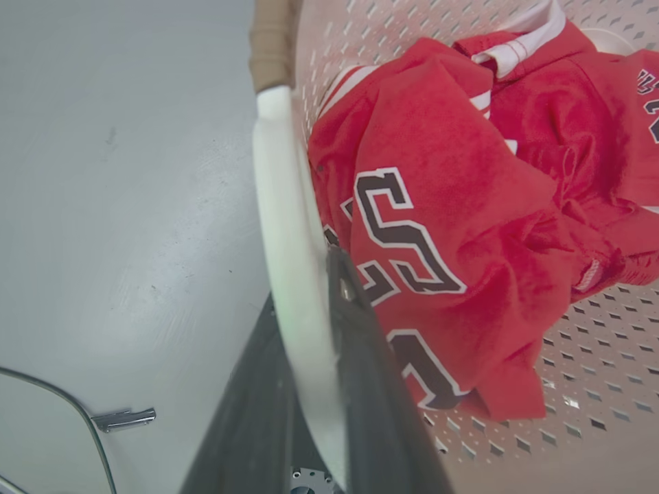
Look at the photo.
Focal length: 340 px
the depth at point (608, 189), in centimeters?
About 22.0 centimeters from the camera.
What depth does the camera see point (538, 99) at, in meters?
Close to 0.215 meters.
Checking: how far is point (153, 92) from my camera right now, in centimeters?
27.0 centimeters.
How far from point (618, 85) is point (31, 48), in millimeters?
Around 493 millimeters.
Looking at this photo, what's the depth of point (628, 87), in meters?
Point (628, 87) sits about 0.212 meters away.
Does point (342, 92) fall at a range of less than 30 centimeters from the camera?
yes
